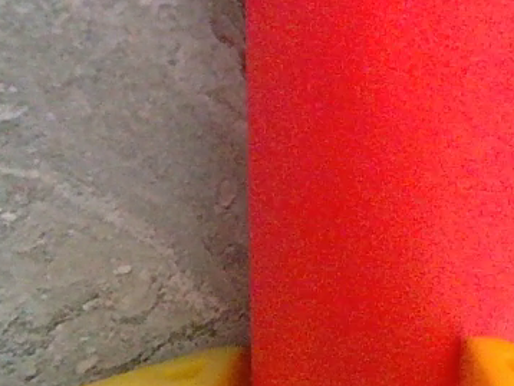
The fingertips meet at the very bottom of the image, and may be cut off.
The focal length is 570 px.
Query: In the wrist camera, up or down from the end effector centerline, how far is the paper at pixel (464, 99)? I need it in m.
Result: Up: 0.046 m.
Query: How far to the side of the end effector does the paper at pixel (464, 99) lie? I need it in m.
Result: Right: 0.015 m.
